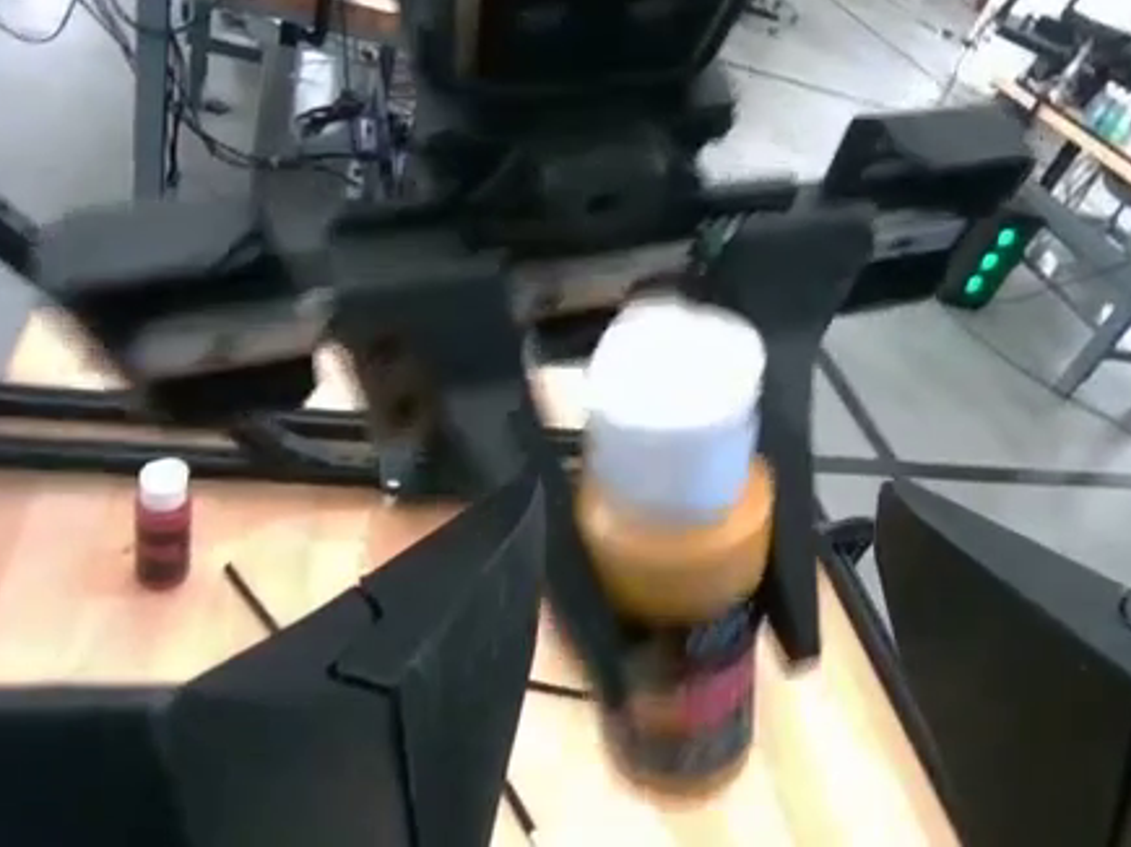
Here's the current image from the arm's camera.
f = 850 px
Q: If a scanner bar swept this photo starting at its right side, which would it pass over sooner, the small amber bottle at column 677, row 479 or the red bottle at column 162, row 481?
[1] the red bottle [2] the small amber bottle
A: 2
Q: Moving the red bottle at column 162, row 481 which way, right or left, would make it more off-centre in the picture?
[1] right [2] left
A: 2
